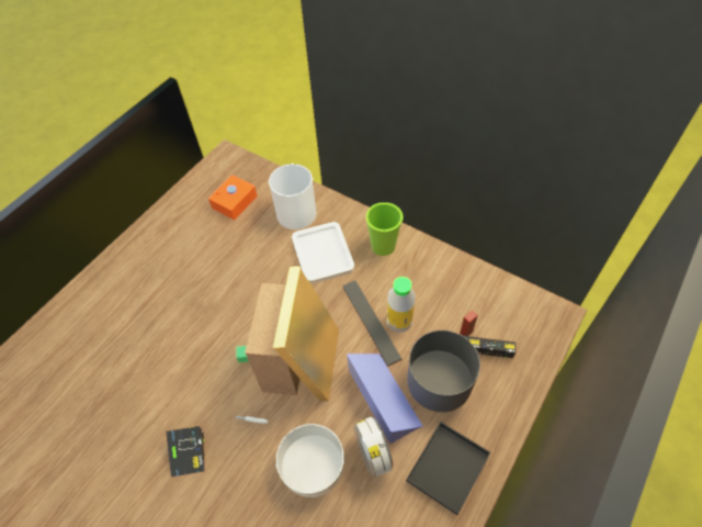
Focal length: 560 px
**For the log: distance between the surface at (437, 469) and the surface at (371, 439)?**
13.4cm

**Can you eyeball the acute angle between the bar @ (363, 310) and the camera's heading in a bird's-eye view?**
23°

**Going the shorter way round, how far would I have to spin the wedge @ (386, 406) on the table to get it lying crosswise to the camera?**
62°

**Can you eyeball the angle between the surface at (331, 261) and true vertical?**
90°

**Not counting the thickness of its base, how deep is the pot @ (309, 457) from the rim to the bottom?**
4.3cm

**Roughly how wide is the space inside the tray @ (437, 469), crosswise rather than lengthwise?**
8.6cm

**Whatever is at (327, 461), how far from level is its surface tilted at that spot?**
0°

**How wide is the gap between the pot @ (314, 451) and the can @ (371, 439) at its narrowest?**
2.7cm

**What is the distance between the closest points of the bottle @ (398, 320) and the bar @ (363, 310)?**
1.1cm

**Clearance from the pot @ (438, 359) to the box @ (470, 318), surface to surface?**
3.7cm

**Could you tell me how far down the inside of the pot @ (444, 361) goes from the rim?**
7.5cm

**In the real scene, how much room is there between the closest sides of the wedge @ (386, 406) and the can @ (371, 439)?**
1.1cm

